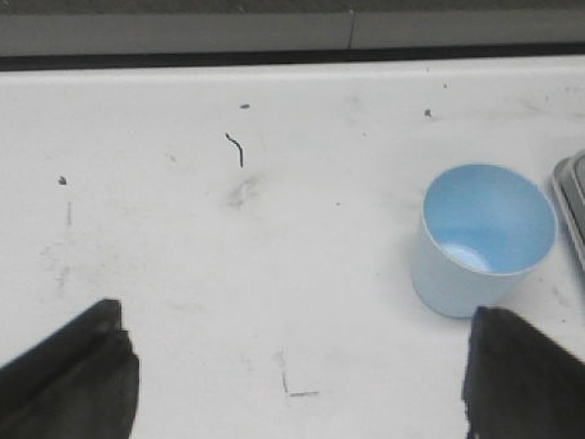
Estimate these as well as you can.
the point at (45,238) depth value: 43 cm
far object the point at (483,222) vs the point at (335,134): the point at (335,134)
the point at (136,40) distance from the point at (395,345): 31 cm
the point at (136,40) range from camera: 50 cm
